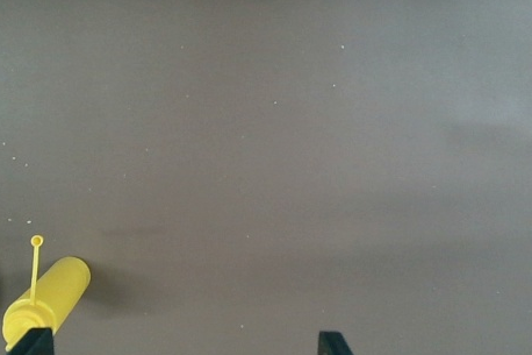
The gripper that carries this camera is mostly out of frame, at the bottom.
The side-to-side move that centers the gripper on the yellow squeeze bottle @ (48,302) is 15.2 centimetres left.
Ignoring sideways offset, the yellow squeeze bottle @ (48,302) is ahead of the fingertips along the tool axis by 25.9 centimetres.
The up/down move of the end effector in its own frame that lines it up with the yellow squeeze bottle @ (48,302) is 9.1 centimetres down.
